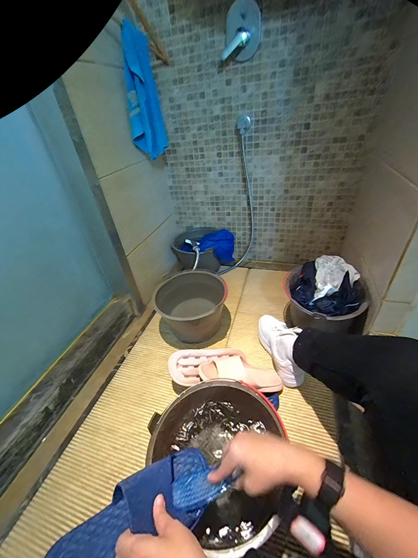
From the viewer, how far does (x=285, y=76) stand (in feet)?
2.745

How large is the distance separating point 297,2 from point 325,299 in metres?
0.919

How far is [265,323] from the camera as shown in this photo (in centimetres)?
83.6

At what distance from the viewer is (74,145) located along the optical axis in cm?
66.3

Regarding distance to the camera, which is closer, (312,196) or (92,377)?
(92,377)

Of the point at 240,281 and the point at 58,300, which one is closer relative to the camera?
the point at 58,300

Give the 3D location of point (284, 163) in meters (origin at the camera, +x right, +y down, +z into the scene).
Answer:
(0.328, -0.501, 1.010)

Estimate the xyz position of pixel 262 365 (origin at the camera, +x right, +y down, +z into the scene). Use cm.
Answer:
(18.2, 29.4, 79.4)

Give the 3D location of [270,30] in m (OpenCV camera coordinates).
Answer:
(0.210, -0.849, 0.794)

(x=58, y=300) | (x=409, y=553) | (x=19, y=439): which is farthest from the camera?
(x=58, y=300)

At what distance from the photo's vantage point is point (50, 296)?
2.556 ft

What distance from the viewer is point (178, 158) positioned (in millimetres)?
1117

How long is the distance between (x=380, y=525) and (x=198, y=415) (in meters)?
0.373

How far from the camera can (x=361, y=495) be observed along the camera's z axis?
0.947 ft

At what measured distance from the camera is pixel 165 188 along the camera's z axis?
119.0cm

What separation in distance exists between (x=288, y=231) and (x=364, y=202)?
0.349 m

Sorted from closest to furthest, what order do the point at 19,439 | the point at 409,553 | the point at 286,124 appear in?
the point at 409,553 < the point at 19,439 < the point at 286,124

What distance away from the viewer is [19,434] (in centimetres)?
60.9

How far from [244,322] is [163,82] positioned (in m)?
1.097

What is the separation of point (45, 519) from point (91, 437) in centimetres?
16.7

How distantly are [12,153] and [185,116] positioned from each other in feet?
2.215

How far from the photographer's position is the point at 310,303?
29.12 inches
